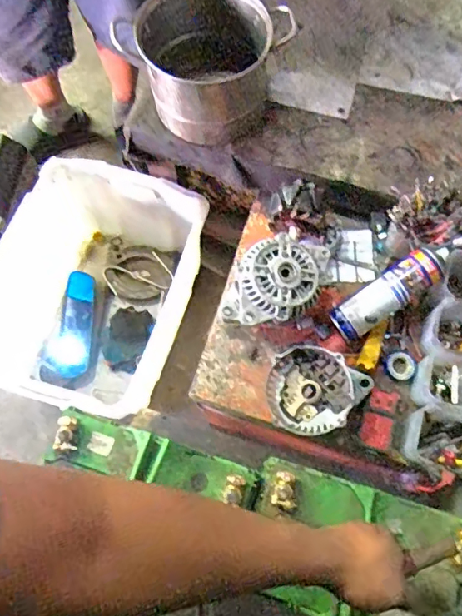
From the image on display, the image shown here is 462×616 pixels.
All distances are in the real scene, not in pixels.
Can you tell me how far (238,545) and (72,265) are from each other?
1241 millimetres

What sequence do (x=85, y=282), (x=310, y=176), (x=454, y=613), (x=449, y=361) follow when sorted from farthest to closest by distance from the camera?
(x=85, y=282), (x=310, y=176), (x=449, y=361), (x=454, y=613)

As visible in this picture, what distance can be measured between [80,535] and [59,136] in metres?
1.640

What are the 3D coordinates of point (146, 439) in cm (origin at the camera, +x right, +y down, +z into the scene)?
(-11.9, 18.8, 71.7)

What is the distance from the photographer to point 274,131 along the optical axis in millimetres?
967

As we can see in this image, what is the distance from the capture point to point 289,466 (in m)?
0.704

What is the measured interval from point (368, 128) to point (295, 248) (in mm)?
343

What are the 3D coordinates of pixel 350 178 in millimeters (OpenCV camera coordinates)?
(227, -246, 919)

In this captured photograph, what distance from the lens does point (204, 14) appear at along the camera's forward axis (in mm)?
935

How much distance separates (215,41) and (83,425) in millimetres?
773

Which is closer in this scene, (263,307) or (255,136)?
(263,307)

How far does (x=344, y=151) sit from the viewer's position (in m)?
0.945

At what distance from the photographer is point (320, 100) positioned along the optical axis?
1.004 meters

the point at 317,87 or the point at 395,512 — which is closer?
the point at 395,512

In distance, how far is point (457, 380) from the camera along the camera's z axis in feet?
2.628

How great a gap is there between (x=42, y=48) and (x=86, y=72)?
324mm

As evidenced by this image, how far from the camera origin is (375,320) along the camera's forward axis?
0.840 m

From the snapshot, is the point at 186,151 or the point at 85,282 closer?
the point at 186,151

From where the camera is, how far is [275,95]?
101.4 cm

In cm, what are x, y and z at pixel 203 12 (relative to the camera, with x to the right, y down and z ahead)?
(-5.2, -56.6, 93.3)

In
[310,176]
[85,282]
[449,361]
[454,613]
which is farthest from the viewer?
[85,282]

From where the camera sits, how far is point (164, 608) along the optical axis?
1.312 ft

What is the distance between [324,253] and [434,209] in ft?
0.675
